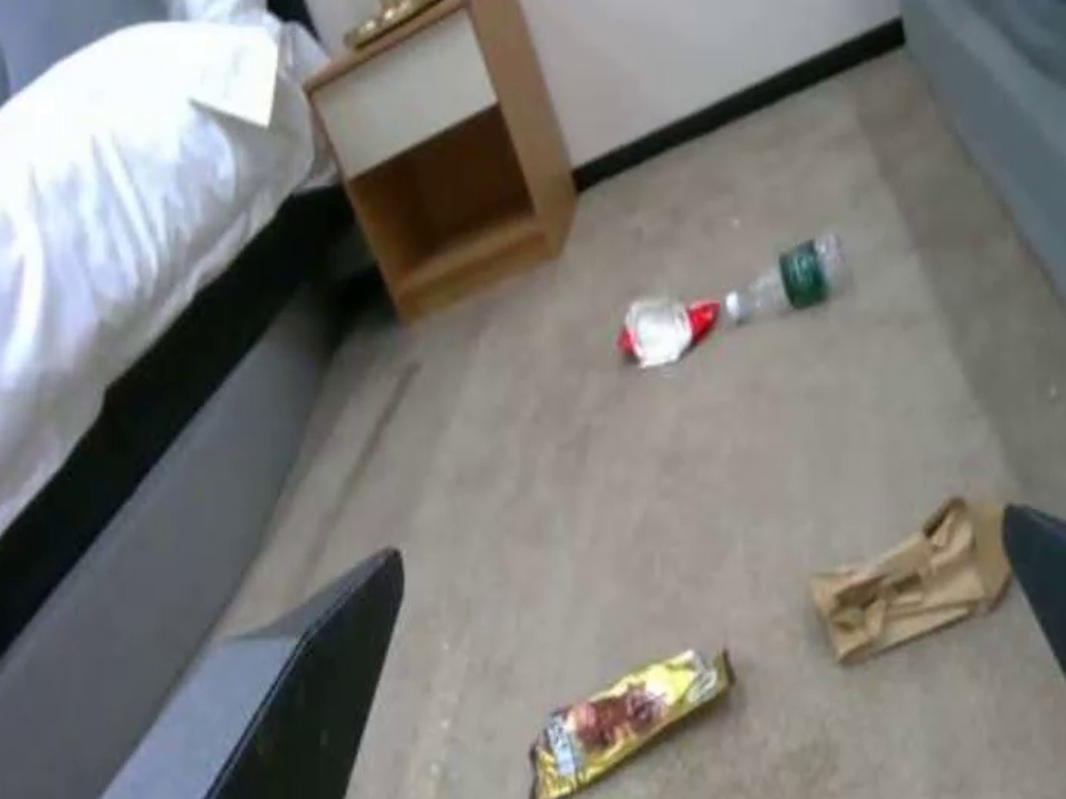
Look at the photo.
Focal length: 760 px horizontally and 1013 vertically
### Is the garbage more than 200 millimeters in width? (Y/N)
N

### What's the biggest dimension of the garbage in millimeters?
Approximately 202 millimeters

